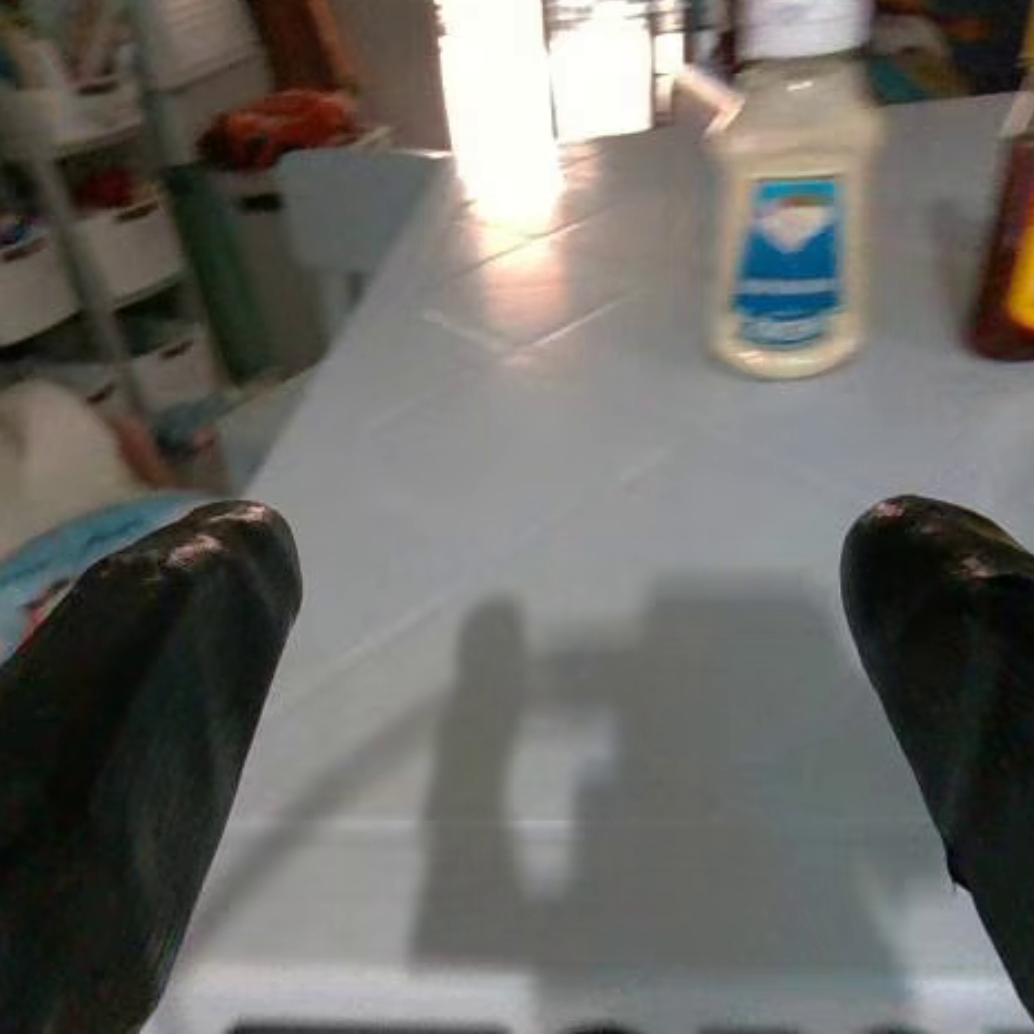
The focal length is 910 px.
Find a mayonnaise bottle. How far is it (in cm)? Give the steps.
Pixel: (797, 145)
Opposite edges: (721, 180), (866, 180)
Span in the image = 866 - 721 = 145 px
Real span ~ 5.1 cm
Depth = focal length * real span / span in the image = 910 * 5.1 / 145 = 32.0 cm
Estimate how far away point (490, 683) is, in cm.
24.2
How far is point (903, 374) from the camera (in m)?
0.356
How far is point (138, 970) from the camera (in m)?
0.068
